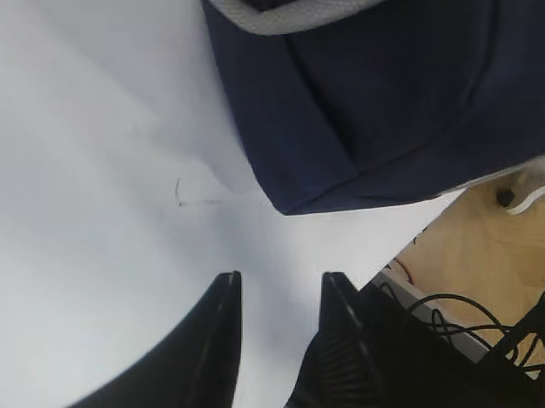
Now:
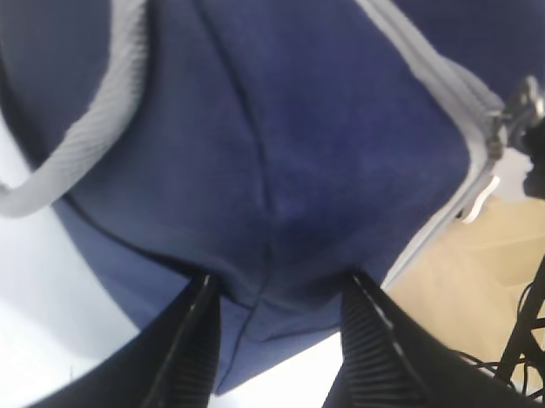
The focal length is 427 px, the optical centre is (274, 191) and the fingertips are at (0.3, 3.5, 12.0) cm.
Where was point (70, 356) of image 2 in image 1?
[176, 165]
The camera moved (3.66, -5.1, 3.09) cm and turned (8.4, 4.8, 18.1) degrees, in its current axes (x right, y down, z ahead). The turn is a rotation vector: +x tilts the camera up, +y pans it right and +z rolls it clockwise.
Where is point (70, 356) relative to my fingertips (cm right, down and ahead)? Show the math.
Match in image 1: (176, 165)
Lens distortion: small
Without the rotation = (176, 165) rotated by (-8.4, -4.8, -18.1) degrees = (144, 265)
Disparity in y = 265 - 356 = -91 px
Pixels from centre = 265 - 191 = 74 px
Depth = (focal length * move down - pixels from centre * move ahead) / disparity = (427 * (-5.1) - 74 * 3.09) / (-91) = (-2177.7 - 228.66) / (-91) = -2406.36 / (-91) = 26.4 cm
Right of the camera ≈ -12.5 cm
Down from the camera ≈ 10.1 cm
From the fingertips = (right, down, depth) - fingertips = (-12.5, 10.1, 26.4) - (0.3, 3.5, 12.0) = (-12.8, 6.6, 14.4) cm
Between the fingers? no
